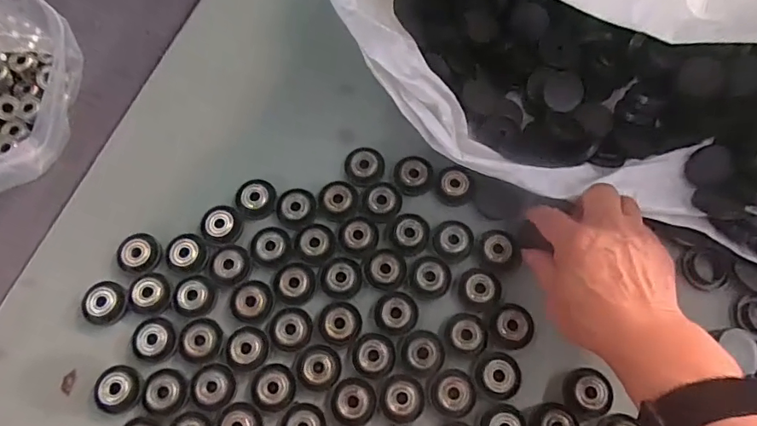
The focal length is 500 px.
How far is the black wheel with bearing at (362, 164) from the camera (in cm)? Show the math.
Opposite edges: (344, 166), (384, 166)
Real span: about 3.3 cm
Span in the image = 384 - 344 = 40 px
Distance = focal length * real span / span in the image = 500 * 3.3 / 40 = 41.2 cm
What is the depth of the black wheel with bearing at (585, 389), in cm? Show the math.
Opposite edges: (562, 392), (613, 392)
Real span: about 3.5 cm
Span in the image = 613 - 562 = 51 px
Distance = focal length * real span / span in the image = 500 * 3.5 / 51 = 34.3 cm
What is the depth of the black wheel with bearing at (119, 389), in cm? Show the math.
Opposite edges: (116, 365), (116, 414)
Real span: about 3.4 cm
Span in the image = 414 - 365 = 49 px
Distance = focal length * real span / span in the image = 500 * 3.4 / 49 = 34.7 cm
